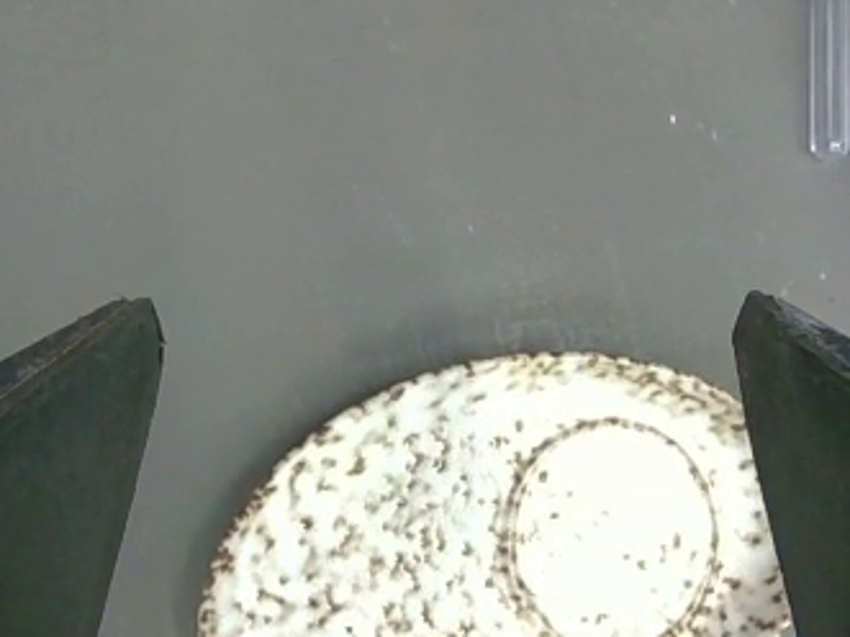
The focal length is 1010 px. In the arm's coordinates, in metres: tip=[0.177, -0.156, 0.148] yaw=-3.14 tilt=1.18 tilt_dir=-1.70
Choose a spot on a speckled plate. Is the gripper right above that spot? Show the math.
Speckled plate: at (489, 579)
Spot straight below the gripper: (295, 398)
Gap right in the picture ≈ 0.054 m
Gap up in the picture ≈ -0.048 m
Picture right, in the arm's axes = (cos(yaw), sin(yaw)) = (cos(-3.14), sin(-3.14)) = (-1.000, -0.002)
Picture up, in the arm's axes = (-sin(yaw), cos(yaw)) = (0.002, -1.000)
Move = gap right × picture right + gap up × picture up = 0.054 × (-1.000, -0.002) + (-0.048) × (0.002, -1.000) = (-0.054, 0.048) m
Target = tip + move = (0.177, -0.156) + (-0.054, 0.048) = (0.123, -0.108) m
Length of the move = √((-0.054)² + 0.048²) = 0.072 m
Lined up (within 0.02 m)? 0.072 ≥ 0.02, so no
